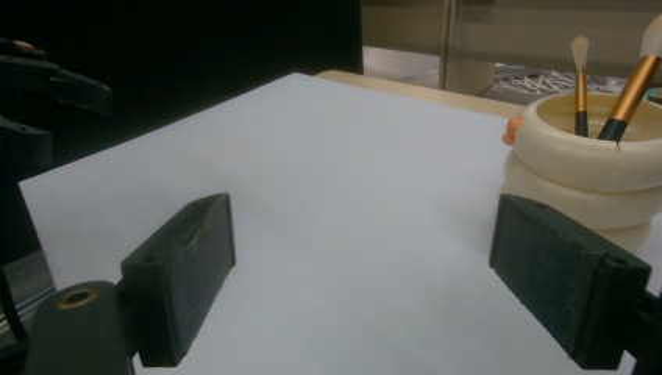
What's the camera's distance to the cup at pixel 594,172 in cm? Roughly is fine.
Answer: 21 cm
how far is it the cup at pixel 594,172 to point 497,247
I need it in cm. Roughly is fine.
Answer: 16 cm
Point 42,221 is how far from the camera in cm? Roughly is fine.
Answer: 39 cm
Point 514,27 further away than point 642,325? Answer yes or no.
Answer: yes
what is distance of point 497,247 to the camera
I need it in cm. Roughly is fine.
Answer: 10 cm
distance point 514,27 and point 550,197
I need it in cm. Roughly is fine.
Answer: 156 cm
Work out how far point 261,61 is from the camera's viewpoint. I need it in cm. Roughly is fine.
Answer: 120 cm
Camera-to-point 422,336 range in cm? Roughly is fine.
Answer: 23 cm
